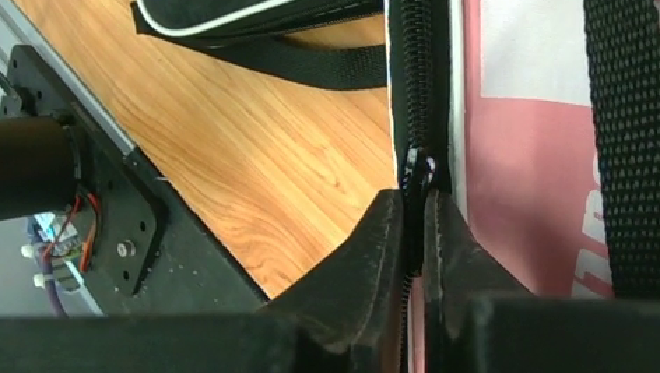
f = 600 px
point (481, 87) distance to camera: 0.149 m
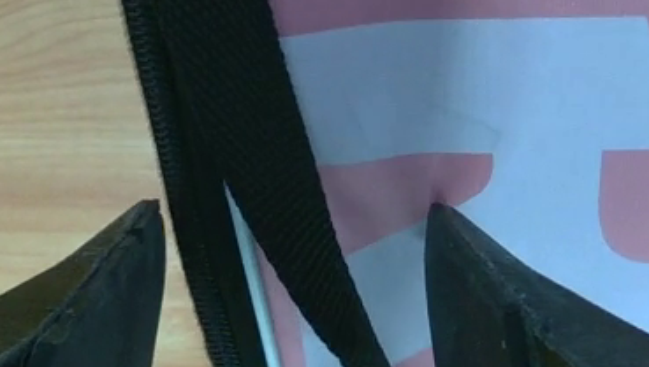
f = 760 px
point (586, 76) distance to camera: 0.173 m
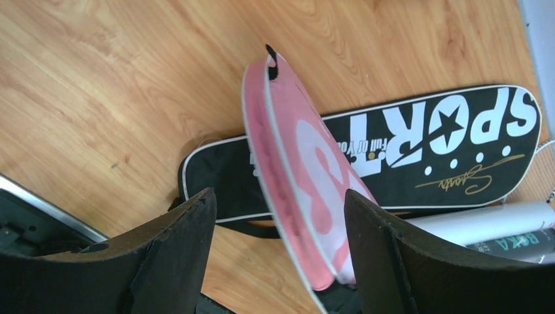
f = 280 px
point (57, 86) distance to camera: 0.280 m
